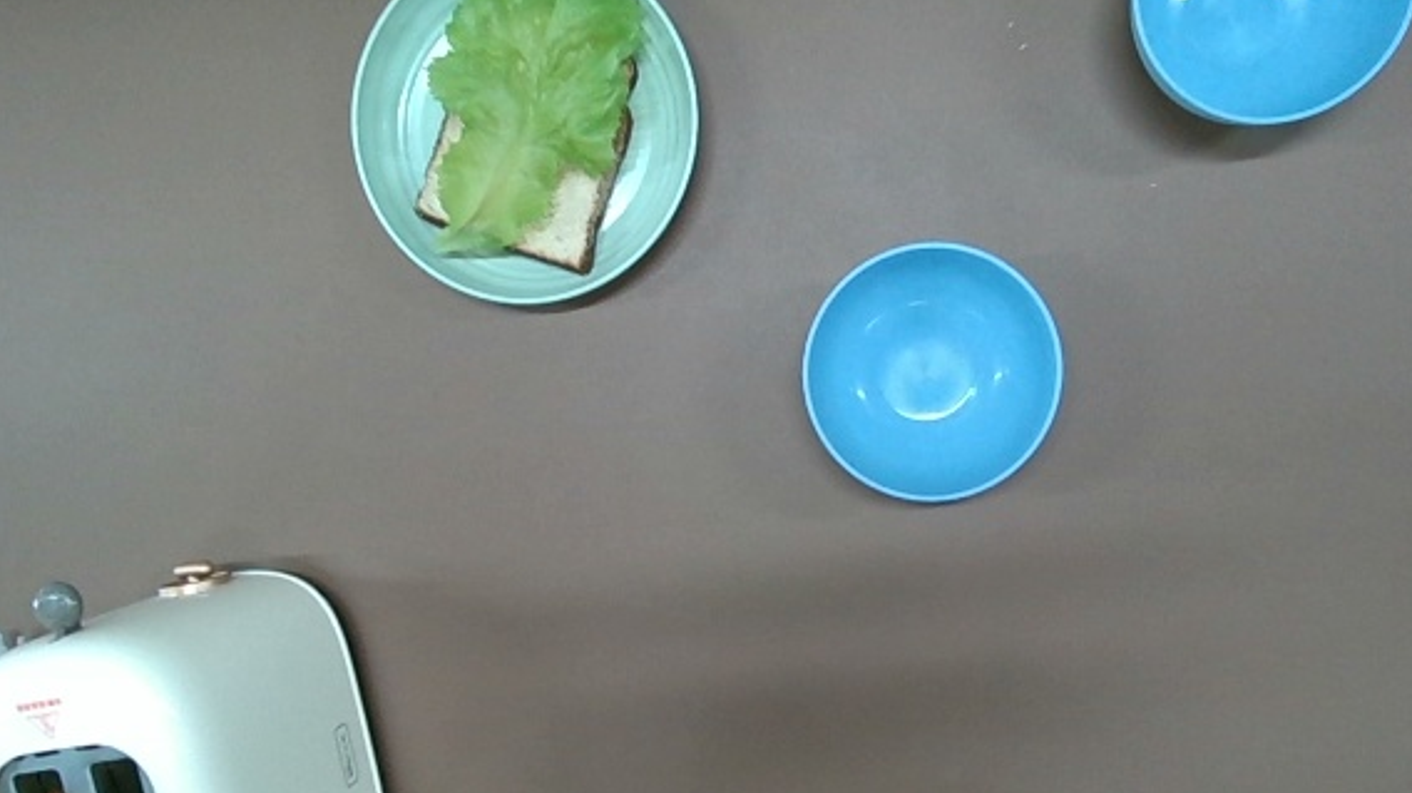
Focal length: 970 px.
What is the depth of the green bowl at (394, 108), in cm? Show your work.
Actual span ≈ 19.6 cm
Opposite edges: (351, 120), (697, 120)
Apparent span = 697 − 351 = 346 px
Distance = focal length × actual span / apparent span = 970 × 19.6 / 346 = 54.9 cm
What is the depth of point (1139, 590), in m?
0.556
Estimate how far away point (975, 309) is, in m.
0.520
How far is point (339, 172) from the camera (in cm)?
57.0
